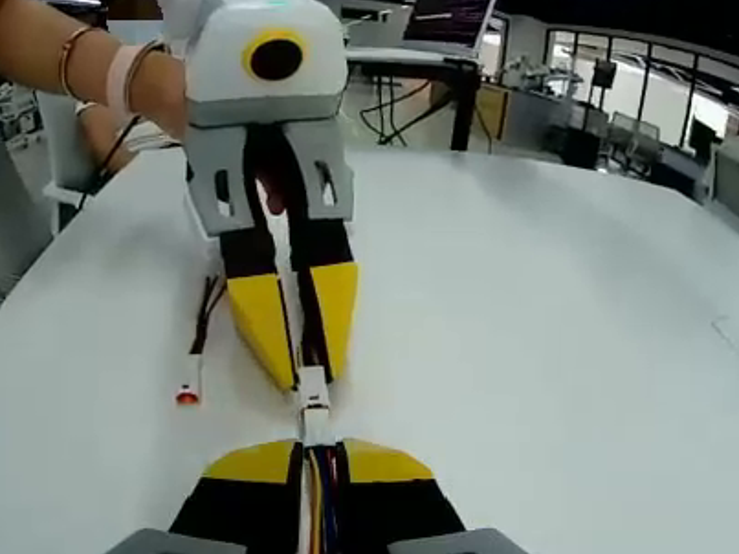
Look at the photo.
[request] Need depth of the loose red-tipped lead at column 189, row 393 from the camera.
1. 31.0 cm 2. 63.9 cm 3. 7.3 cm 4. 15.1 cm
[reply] 4
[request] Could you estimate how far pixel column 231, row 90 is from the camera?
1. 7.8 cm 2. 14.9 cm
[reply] 2
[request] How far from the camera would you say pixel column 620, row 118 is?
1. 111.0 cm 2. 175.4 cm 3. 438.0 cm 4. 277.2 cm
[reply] 3
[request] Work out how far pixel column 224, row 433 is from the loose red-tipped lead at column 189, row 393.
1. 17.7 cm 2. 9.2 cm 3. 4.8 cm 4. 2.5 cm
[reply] 4
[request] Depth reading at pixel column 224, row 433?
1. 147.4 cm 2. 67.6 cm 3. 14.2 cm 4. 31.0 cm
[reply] 3
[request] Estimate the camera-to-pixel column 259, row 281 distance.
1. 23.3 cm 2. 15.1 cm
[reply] 2
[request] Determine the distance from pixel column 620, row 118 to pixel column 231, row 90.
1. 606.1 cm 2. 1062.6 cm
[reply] 1
